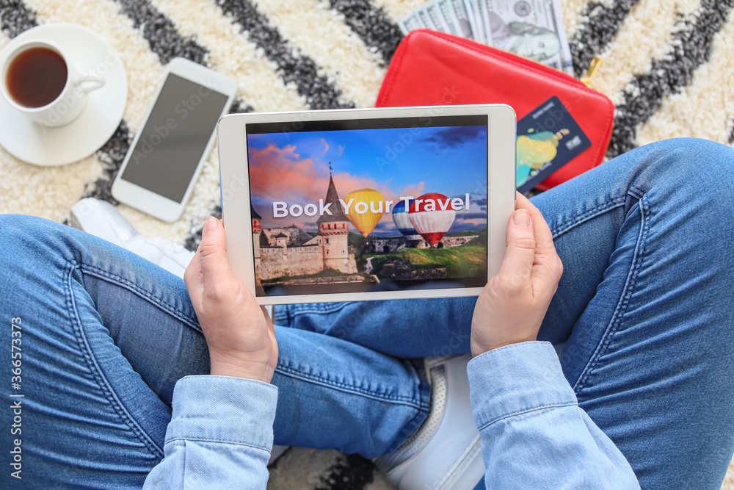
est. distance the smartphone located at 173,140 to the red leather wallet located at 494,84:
299 millimeters
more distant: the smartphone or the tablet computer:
the smartphone
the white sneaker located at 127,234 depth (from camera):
538 millimeters
